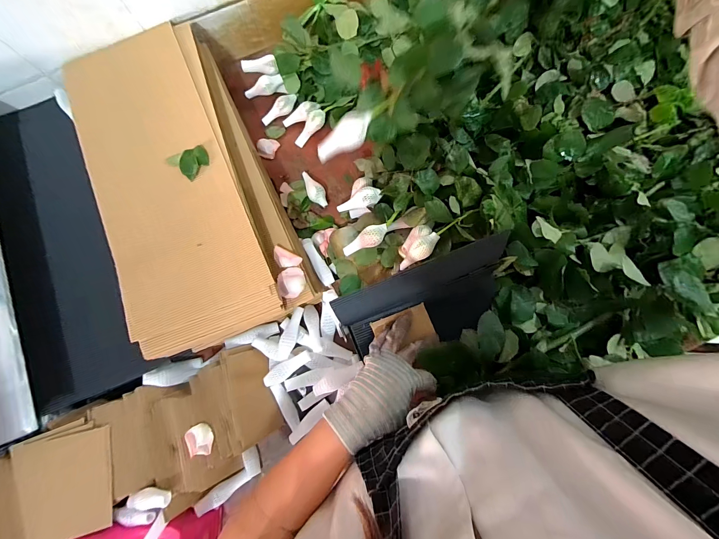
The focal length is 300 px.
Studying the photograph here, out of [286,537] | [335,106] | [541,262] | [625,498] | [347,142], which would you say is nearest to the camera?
[625,498]

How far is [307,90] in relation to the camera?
0.602m

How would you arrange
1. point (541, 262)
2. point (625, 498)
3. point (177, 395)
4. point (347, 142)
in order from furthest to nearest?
point (177, 395) > point (541, 262) > point (347, 142) > point (625, 498)

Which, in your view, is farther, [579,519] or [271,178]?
[271,178]

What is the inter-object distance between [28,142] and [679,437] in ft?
3.136

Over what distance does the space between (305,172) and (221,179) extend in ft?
0.539

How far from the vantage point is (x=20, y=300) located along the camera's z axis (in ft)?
1.538

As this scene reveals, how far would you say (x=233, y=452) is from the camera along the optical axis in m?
0.467

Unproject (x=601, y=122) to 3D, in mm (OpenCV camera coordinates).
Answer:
(383, -233, 480)

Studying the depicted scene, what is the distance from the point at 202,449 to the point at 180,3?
2.536 ft

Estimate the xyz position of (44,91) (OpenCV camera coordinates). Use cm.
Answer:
(-64.3, -36.4, 61.8)

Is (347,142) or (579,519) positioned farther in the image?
(347,142)

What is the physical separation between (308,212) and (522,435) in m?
0.483

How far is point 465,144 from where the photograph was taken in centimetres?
54.6

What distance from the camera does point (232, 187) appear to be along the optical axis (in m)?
0.482

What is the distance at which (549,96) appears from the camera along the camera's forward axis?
0.559 meters

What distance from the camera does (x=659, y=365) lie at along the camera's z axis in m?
0.219

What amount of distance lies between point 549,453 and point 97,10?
0.862m

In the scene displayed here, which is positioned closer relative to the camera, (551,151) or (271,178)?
(551,151)

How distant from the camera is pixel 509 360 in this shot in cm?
37.8

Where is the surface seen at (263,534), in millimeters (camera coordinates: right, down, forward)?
(-97, 268, 307)

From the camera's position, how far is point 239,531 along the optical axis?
0.312 meters

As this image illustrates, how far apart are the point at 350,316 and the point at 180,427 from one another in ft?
1.144
